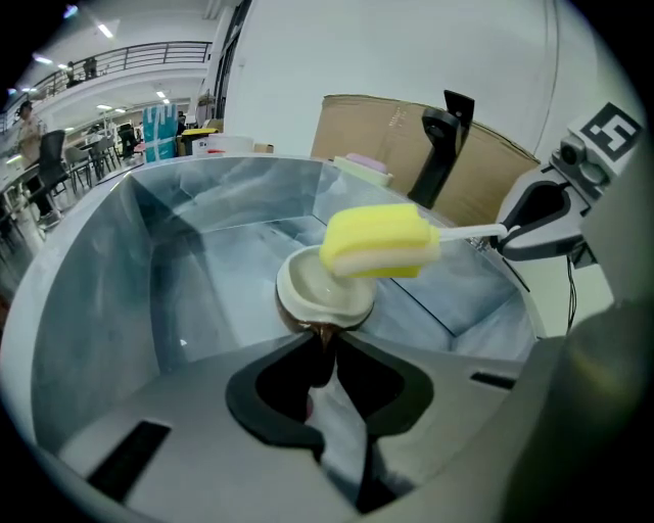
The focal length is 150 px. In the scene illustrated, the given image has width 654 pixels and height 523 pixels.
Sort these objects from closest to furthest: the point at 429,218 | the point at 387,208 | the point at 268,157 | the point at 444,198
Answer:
the point at 387,208 < the point at 429,218 < the point at 268,157 < the point at 444,198

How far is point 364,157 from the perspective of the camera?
11.17 inches

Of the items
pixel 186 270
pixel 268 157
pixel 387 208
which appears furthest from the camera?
pixel 268 157

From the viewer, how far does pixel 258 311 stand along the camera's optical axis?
6.40 inches

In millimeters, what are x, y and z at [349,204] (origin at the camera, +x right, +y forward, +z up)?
(47, 290, 105)

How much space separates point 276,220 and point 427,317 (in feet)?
1.14

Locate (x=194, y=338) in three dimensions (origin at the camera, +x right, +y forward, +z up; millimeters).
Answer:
(-130, 115, -80)

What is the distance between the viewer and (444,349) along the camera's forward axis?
0.598 ft

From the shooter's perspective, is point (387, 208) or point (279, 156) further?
point (279, 156)

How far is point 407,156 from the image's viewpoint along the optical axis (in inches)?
11.61

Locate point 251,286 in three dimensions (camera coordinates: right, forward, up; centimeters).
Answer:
(-9.4, 18.4, -3.6)

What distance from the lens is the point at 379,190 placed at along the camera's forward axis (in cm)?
23.6

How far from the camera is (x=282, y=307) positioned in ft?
0.40

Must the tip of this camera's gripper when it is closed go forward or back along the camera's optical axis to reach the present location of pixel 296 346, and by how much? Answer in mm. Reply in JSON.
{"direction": "back", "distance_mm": 29}

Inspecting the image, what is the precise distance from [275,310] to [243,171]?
0.710 feet

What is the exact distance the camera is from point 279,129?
2.067 feet

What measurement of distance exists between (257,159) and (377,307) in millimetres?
299

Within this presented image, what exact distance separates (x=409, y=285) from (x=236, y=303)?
266 millimetres

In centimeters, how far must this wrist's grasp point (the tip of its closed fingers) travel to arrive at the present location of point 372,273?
5.0

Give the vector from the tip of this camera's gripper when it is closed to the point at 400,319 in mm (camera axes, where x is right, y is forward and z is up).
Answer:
(103, 99, -38)

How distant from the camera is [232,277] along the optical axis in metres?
0.18

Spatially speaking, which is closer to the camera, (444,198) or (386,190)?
(386,190)

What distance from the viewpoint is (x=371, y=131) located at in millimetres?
332

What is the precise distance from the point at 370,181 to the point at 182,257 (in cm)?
32.5

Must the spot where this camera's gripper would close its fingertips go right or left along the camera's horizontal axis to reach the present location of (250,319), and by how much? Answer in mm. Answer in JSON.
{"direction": "left", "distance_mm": 90}

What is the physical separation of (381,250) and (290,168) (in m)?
0.25

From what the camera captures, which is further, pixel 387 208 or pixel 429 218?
pixel 429 218
